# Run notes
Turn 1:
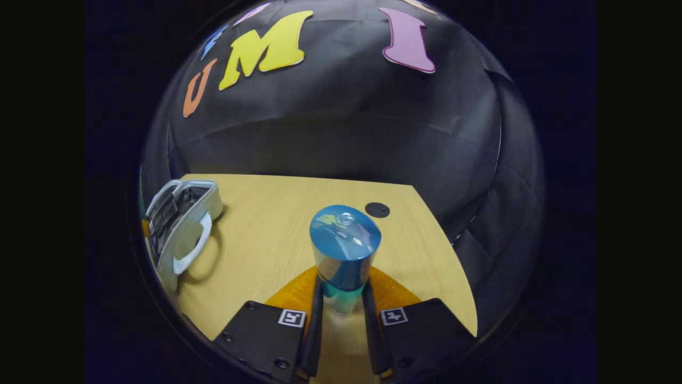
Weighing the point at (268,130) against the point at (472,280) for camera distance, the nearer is the point at (268,130).
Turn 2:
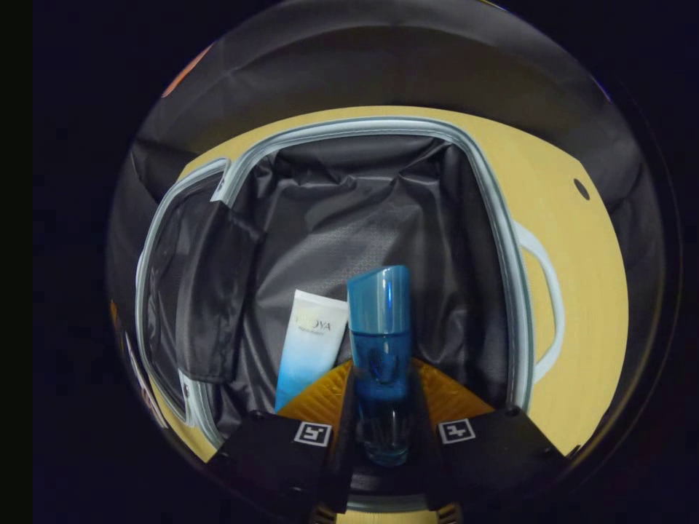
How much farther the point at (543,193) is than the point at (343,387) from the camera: 0.156m.
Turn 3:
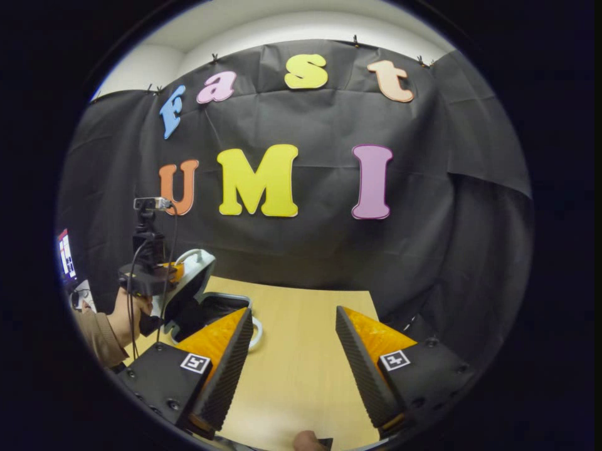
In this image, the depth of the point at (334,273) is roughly 0.859m.
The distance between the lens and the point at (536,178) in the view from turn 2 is 0.270m.
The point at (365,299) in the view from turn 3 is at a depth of 0.818m.
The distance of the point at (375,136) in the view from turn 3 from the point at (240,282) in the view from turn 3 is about 0.942m.
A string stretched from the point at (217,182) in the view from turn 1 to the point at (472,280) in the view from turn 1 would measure 1.186m.
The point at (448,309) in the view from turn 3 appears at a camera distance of 0.765m.
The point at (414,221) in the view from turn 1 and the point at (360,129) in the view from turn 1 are 0.338m apart.
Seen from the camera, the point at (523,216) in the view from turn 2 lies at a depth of 0.245m.
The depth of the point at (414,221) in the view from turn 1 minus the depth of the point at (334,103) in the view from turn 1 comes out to -0.059m.
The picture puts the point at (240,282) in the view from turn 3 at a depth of 0.917m.
